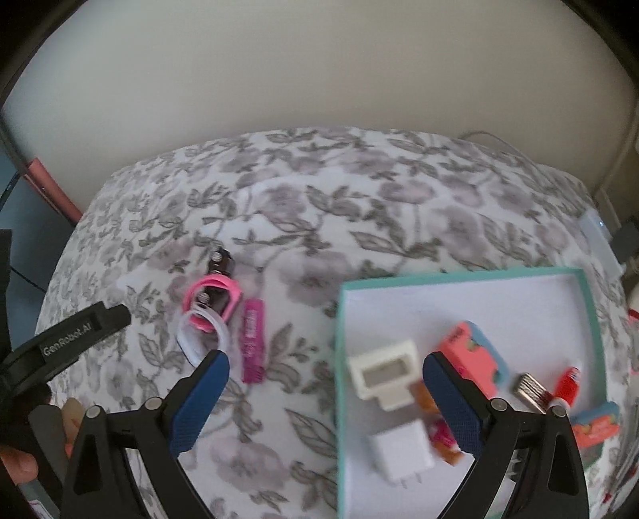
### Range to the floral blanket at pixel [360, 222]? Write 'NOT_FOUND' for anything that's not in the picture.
~10.3 inches

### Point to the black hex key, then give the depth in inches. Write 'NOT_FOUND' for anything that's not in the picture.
NOT_FOUND

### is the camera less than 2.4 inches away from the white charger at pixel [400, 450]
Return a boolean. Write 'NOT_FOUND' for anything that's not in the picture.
false

